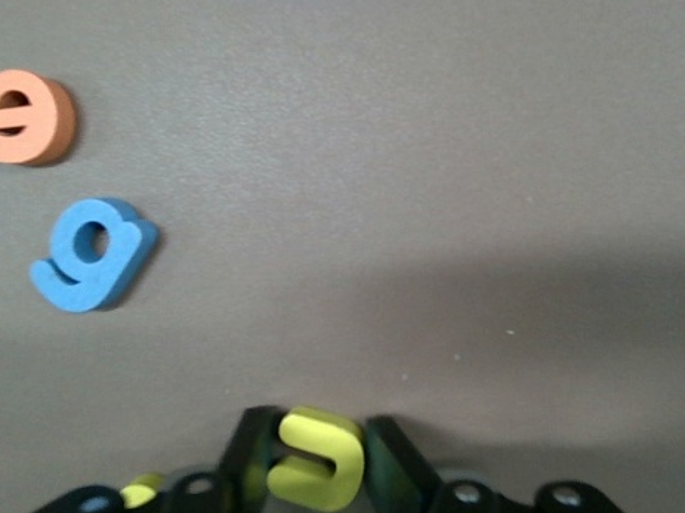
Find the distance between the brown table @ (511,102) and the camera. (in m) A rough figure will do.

About 0.15 meters.

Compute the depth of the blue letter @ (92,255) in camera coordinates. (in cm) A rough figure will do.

16 centimeters, roughly.

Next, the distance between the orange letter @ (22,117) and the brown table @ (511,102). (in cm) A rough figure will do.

They're about 13 centimeters apart.

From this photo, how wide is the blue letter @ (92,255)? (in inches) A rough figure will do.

That'd be about 1 inch.

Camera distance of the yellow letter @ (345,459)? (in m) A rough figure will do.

Roughly 0.15 meters from the viewpoint.

